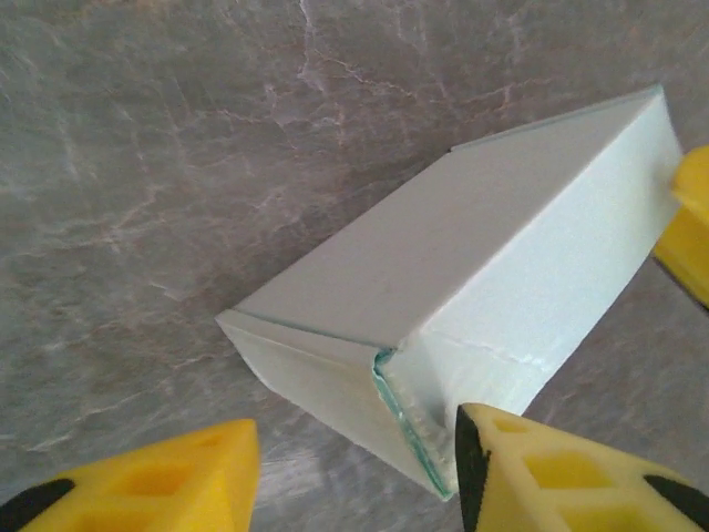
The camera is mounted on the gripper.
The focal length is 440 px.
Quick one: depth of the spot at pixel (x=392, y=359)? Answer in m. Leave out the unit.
0.089

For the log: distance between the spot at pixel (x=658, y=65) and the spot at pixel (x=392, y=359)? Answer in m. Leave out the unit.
0.426

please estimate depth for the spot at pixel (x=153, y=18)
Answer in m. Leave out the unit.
0.157

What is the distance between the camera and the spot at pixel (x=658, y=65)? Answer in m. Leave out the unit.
0.371

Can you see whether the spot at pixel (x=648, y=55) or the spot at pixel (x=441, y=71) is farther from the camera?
spot at pixel (x=648, y=55)

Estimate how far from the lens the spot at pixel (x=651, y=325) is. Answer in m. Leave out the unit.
0.366

